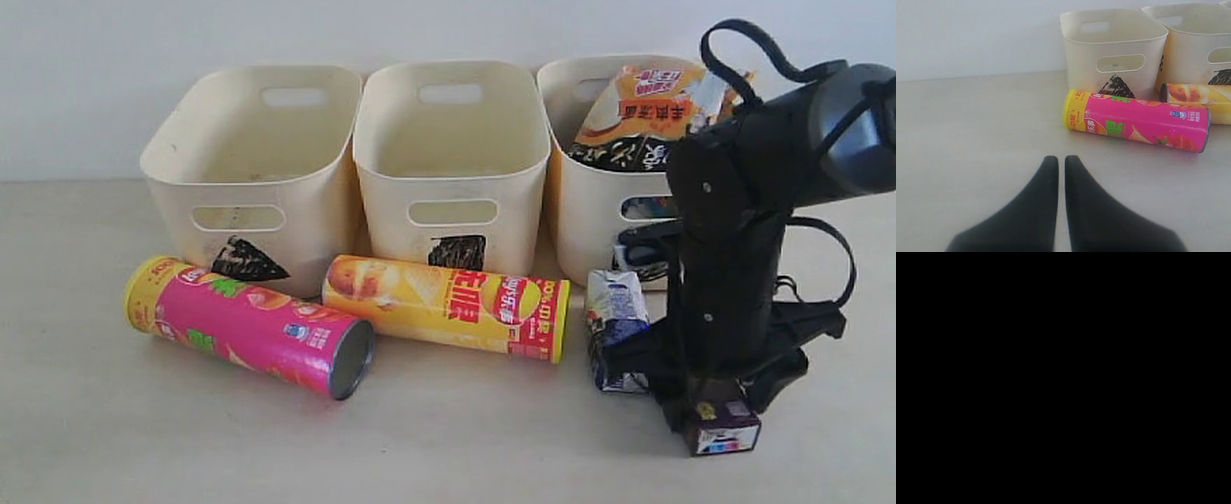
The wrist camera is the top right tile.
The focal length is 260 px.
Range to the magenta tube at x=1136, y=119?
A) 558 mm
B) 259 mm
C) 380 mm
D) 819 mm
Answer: C
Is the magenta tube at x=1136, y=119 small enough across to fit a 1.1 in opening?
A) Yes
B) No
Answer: B
